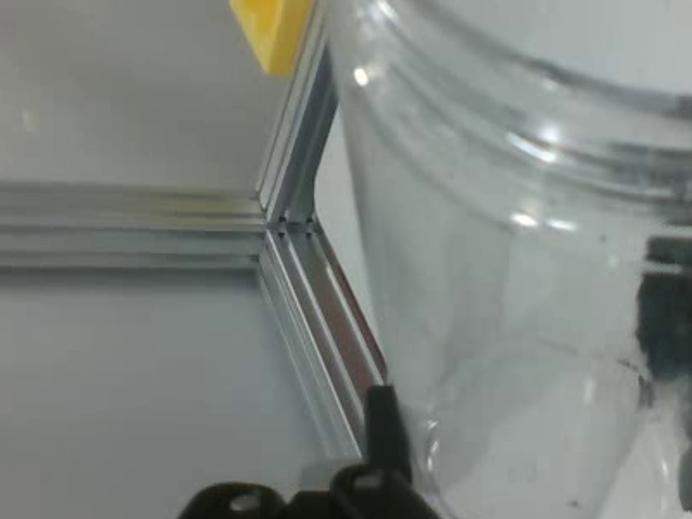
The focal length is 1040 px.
Prompt: Kindly provide the distance between the spot at pixel (168, 330) and the spot at pixel (176, 38). Report lengths in centimetres. Spell it out.
Response: Fifty-five centimetres.

Prompt: Quick one: the spot at pixel (176, 38) or the spot at pixel (21, 252), which is farther out from the camera?
Response: The spot at pixel (176, 38).

Prompt: Say which is nearer to the lens: the spot at pixel (252, 323) or the spot at pixel (56, 71).
Response: The spot at pixel (252, 323).

Prompt: Which is at less depth: the spot at pixel (14, 50) or the spot at pixel (325, 397)?
Response: The spot at pixel (325, 397).

Prompt: From the viewpoint of this shot, is the spot at pixel (168, 330) under 50 centimetres away?
Response: Nope.

Prompt: How far apart are the spot at pixel (252, 323) and the spot at pixel (14, 50) in real space, point to point? Report lengths in centimetres. Spell it out.
Response: Forty-nine centimetres.

